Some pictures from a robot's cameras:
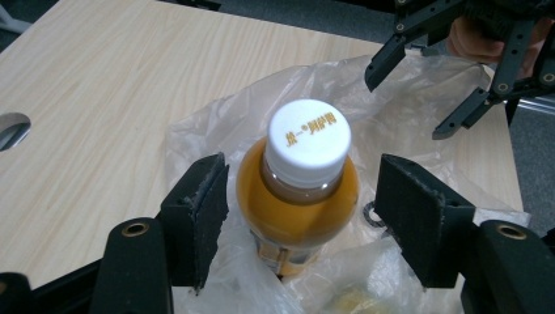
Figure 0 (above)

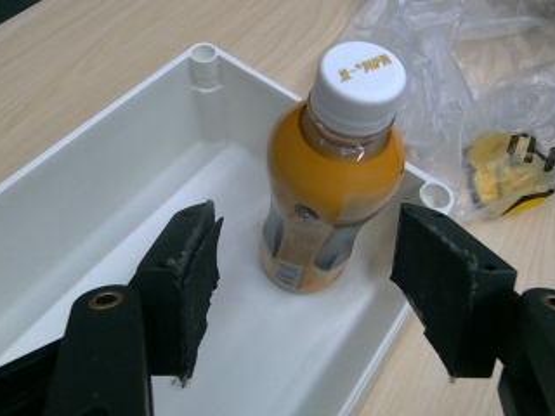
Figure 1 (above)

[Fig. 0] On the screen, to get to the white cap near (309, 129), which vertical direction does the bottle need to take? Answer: up
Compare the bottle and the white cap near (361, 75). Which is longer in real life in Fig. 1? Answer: the bottle
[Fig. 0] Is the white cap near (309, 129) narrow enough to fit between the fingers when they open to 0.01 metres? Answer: no
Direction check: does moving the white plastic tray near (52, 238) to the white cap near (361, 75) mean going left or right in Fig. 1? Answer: right
